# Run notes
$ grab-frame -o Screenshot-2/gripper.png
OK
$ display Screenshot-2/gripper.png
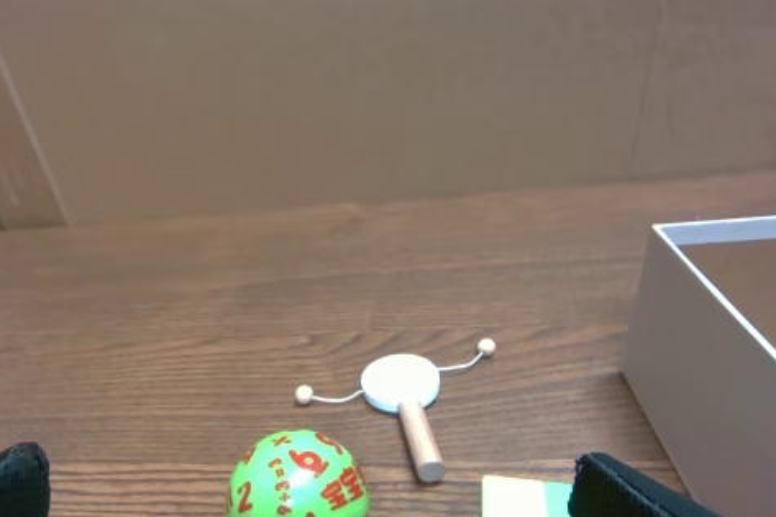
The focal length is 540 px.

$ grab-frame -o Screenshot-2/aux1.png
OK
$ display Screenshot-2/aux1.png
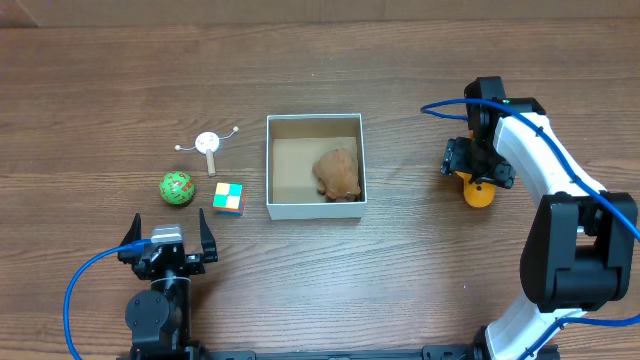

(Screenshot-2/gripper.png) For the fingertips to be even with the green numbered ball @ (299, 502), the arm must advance 8 cm.
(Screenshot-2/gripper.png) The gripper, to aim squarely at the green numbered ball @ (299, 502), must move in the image down.
